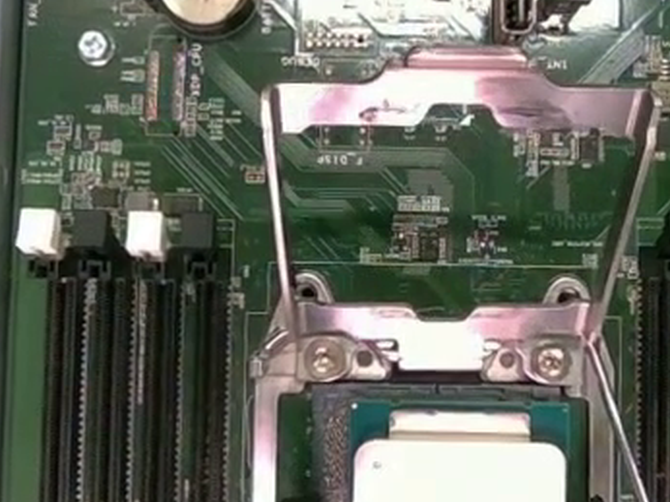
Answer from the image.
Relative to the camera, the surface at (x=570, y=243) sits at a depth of 16 cm.
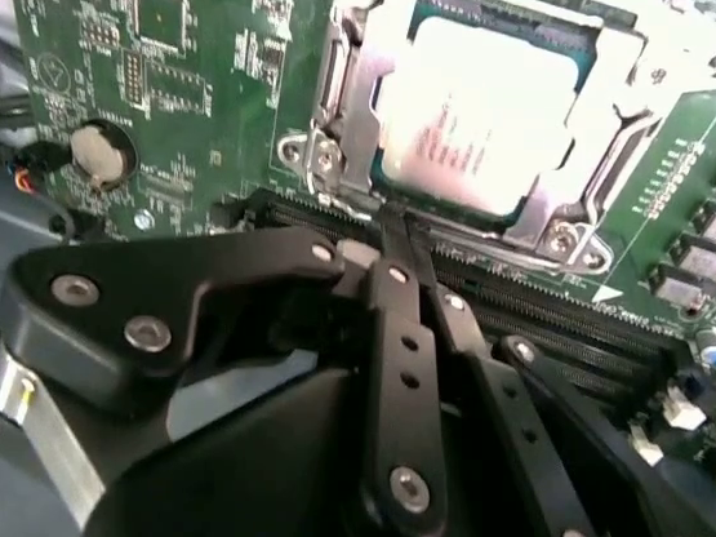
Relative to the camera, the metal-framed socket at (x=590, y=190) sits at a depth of 13 cm.
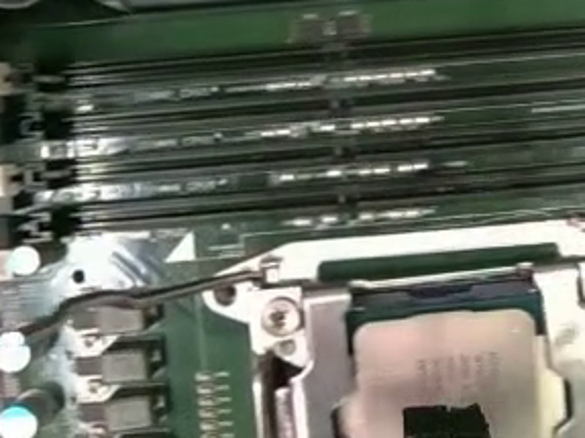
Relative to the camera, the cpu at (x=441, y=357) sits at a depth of 17 cm.
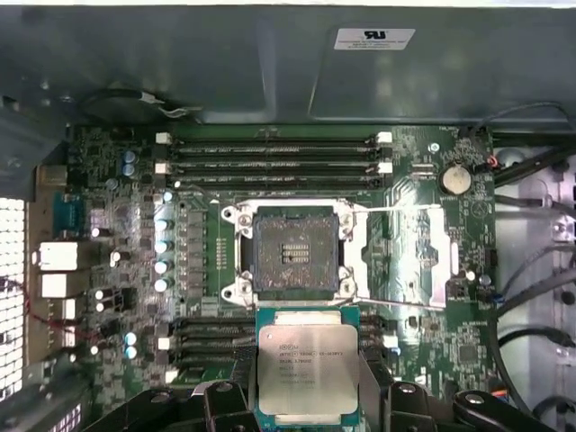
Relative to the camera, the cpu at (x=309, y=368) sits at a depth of 15 cm.
